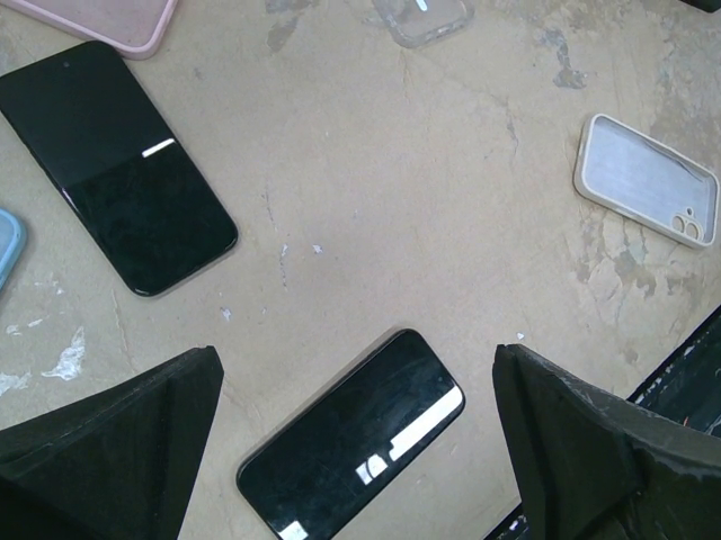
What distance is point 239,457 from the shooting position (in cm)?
29.1

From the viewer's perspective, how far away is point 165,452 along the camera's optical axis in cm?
11.2

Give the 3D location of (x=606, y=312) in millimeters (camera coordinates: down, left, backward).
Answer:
(34, -201, -384)

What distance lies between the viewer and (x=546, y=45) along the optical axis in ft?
1.328

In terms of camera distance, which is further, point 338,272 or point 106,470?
point 338,272

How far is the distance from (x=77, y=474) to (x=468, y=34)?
397 millimetres

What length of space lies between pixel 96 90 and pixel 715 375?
1.697 ft

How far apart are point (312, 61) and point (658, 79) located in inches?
12.94

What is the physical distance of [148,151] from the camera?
0.295 metres

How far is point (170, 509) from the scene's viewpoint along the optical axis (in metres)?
0.116

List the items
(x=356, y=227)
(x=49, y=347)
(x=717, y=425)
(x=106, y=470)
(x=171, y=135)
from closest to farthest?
(x=106, y=470) < (x=49, y=347) < (x=171, y=135) < (x=356, y=227) < (x=717, y=425)

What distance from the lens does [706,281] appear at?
0.420 metres

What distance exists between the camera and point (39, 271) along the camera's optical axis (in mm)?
276

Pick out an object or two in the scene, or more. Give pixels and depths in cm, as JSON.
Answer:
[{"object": "black phone", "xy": [352, 439], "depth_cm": 30.5}]

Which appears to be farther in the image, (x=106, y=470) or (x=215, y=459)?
(x=215, y=459)

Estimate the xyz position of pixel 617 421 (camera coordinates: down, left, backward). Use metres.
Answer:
(0.027, -0.046, -0.083)

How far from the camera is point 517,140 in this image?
38.1 centimetres

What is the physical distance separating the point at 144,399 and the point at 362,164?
0.859 ft
